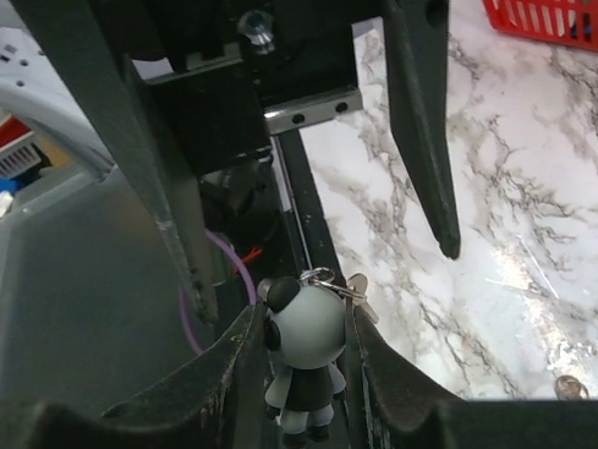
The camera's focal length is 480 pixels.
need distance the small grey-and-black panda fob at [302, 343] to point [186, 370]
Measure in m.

They're about 0.051 m apart.

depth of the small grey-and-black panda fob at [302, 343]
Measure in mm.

139 mm from the camera.

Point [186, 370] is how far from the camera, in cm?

It's about 9.4 cm away.

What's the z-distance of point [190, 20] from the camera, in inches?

Around 7.0 in.

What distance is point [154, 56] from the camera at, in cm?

Its depth is about 18.5 cm.

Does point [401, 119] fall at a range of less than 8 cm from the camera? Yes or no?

No.

